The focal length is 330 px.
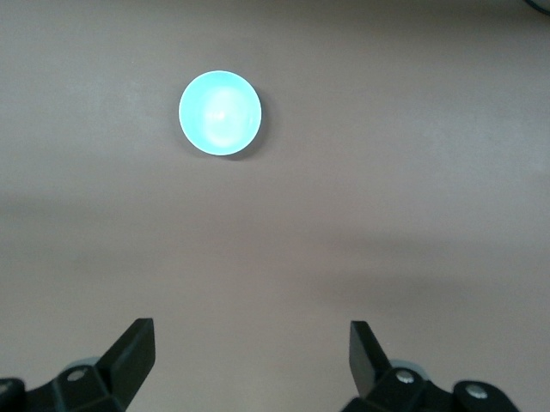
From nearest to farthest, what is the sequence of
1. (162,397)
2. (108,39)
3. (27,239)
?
(108,39)
(27,239)
(162,397)

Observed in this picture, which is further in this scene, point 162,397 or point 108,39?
point 162,397

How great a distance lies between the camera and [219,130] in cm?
52.1

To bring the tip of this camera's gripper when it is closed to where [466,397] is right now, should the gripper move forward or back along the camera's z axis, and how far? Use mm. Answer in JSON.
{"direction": "back", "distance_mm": 70}

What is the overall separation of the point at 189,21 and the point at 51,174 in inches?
12.92

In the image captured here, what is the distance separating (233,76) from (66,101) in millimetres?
270

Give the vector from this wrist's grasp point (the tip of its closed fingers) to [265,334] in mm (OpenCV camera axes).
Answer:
(-10, 161, 413)

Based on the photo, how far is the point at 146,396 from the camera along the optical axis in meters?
0.591

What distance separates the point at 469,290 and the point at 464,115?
11.69 inches

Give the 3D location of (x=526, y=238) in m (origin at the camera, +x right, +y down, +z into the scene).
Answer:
(0.424, 0.053, 0.560)

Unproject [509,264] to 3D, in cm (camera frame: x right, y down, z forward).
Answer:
(39.8, 9.9, 56.6)

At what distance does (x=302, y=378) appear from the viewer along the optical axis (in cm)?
58.9

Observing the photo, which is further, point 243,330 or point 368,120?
point 243,330

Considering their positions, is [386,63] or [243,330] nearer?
[386,63]

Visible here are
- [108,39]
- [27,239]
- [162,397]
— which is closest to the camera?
[108,39]

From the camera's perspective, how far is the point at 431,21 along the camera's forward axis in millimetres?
510

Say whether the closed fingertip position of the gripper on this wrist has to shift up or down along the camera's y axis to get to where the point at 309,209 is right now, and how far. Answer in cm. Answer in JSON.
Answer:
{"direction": "up", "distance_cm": 5.6}

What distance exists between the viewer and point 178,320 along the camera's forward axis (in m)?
0.572

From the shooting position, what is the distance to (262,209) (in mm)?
547

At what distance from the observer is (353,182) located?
21.37 inches

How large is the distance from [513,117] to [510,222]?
17.4 centimetres

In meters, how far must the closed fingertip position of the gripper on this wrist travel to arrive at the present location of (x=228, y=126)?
0.408

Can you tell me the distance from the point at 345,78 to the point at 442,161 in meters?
0.208

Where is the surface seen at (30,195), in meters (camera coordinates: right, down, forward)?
(-0.403, -0.020, 0.538)

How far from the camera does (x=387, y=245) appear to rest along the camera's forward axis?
558 mm

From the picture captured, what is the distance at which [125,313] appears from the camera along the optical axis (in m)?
0.569

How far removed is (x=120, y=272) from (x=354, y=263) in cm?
39.5
